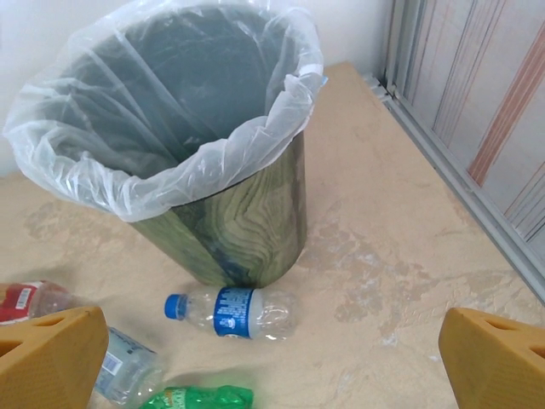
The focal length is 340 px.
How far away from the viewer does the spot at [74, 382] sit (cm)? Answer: 8.1
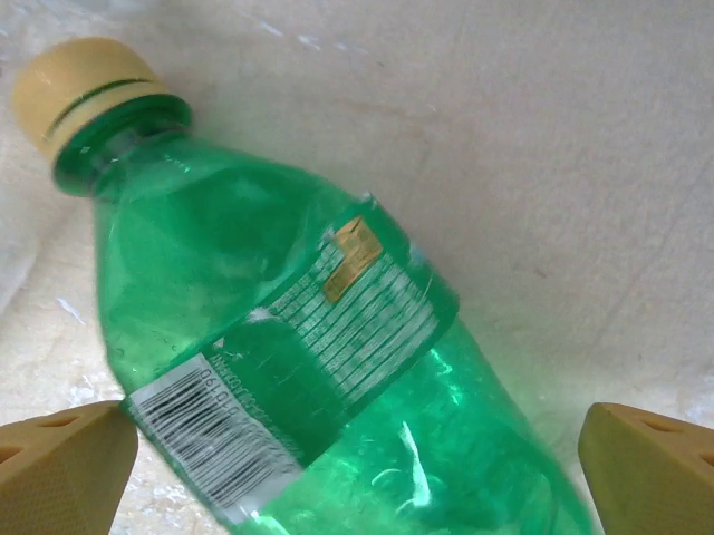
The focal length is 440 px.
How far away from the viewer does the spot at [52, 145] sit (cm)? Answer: 8.9
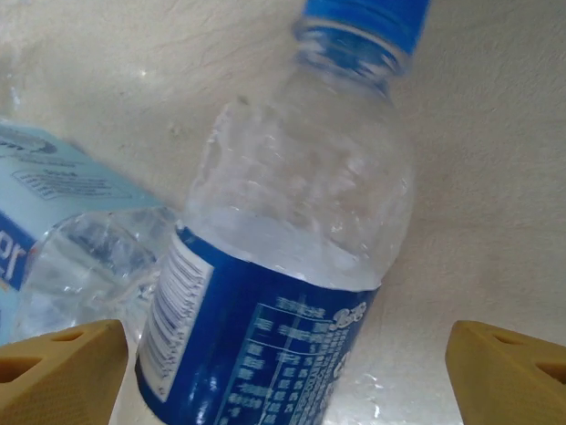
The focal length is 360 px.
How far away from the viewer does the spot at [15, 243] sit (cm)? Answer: 9.4
